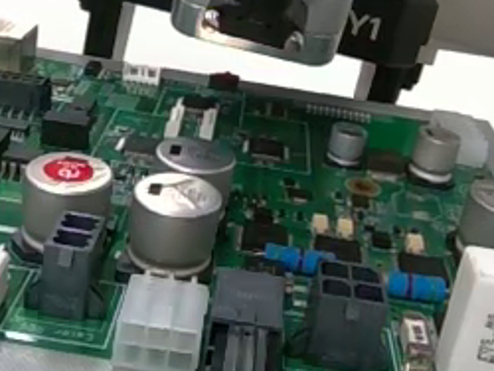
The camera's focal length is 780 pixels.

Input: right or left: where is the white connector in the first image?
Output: Left
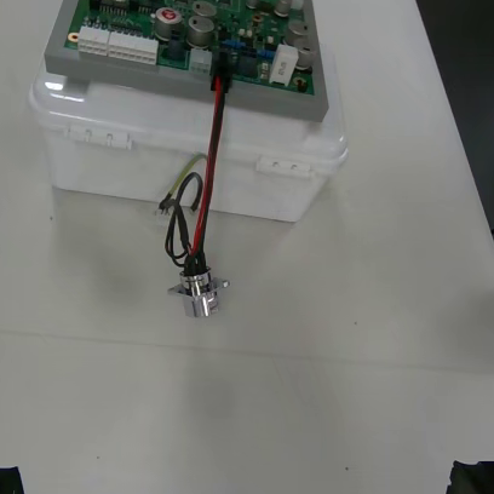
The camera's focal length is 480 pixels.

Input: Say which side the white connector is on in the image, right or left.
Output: Left
